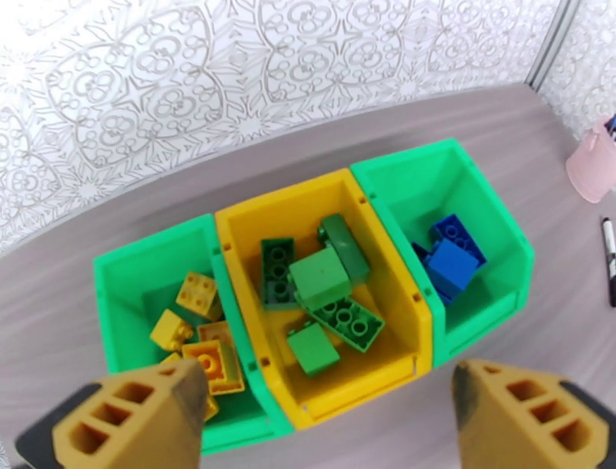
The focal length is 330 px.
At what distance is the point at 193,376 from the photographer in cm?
8.3

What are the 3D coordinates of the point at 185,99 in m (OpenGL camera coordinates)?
(-0.154, 0.140, -0.316)

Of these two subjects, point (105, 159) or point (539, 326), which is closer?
point (539, 326)

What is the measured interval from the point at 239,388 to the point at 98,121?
1.026 feet

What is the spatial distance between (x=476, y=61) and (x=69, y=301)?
68.7cm

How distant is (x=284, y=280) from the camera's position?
0.281 meters

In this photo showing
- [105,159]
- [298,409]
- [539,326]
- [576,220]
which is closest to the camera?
[298,409]

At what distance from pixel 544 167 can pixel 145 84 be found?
54.5cm

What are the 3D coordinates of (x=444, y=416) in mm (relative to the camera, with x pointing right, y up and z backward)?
(114, -178, -242)

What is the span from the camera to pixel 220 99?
34.1 centimetres

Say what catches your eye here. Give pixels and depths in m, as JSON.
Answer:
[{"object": "yellow bin", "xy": [285, 192], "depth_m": 0.259}]

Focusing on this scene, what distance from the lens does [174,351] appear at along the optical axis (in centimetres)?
24.7

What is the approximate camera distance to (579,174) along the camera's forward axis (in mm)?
367

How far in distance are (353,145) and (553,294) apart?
311mm

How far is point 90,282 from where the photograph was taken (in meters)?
0.288

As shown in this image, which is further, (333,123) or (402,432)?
(333,123)

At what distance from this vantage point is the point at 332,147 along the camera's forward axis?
0.386m

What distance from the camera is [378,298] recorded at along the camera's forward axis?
0.906 ft
